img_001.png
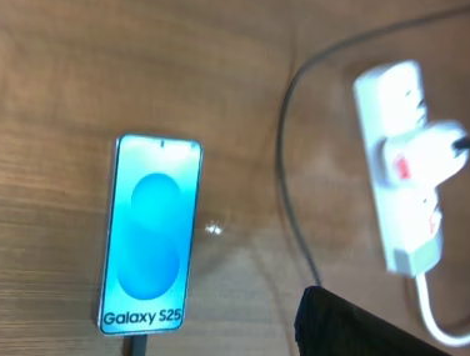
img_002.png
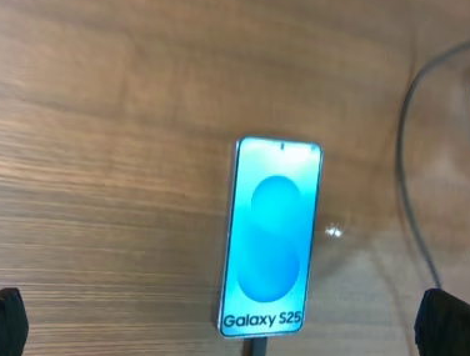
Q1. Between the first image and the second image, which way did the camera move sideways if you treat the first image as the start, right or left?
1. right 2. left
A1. 2

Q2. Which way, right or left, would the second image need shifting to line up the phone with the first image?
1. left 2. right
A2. 1

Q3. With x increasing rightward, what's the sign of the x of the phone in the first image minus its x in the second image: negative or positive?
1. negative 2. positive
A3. 1

